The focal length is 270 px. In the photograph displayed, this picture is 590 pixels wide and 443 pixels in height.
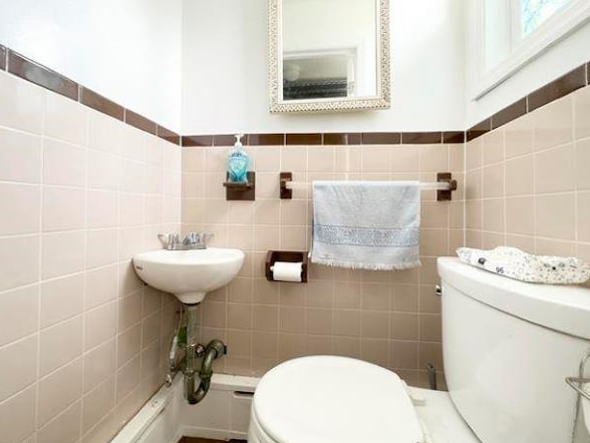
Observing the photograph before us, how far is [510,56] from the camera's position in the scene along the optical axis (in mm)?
889

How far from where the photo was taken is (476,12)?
1.08 meters

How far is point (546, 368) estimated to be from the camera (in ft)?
1.58

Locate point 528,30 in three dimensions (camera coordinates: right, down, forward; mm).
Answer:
(752, -614, 896)

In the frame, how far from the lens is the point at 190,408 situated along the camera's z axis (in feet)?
3.99

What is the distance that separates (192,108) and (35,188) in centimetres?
80

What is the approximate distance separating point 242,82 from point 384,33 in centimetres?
64

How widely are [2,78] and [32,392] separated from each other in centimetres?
71

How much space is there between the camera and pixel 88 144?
791mm

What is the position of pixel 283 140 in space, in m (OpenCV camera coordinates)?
(-0.05, -0.37, 1.24)

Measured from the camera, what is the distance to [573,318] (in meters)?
0.44

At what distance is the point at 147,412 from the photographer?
39.5 inches

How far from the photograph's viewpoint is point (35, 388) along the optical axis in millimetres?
648

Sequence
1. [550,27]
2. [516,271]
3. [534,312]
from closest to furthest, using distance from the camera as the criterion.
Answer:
1. [534,312]
2. [516,271]
3. [550,27]

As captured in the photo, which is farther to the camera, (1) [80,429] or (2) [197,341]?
(2) [197,341]

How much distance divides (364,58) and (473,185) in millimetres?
703

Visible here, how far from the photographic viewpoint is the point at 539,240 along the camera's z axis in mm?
764

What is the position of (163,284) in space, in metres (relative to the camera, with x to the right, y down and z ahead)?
(-0.45, 0.22, 0.93)

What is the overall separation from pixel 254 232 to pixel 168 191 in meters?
0.42

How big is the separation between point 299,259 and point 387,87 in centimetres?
83

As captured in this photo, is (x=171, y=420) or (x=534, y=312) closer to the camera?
(x=534, y=312)

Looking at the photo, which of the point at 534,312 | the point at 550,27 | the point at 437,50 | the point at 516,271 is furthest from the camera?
the point at 437,50
